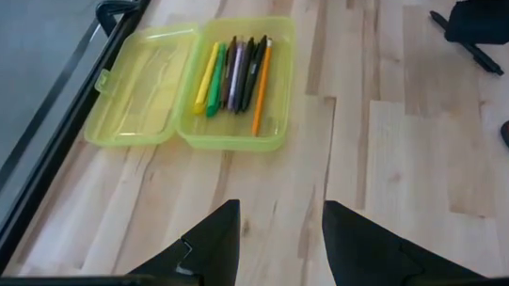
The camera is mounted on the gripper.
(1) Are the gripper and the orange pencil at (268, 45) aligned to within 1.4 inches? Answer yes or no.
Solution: No
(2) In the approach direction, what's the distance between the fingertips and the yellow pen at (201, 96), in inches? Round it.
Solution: Approximately 13 inches
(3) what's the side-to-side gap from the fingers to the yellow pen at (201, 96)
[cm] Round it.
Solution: Left by 9 centimeters
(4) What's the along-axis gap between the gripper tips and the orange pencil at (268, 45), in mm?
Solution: Approximately 399 millimeters
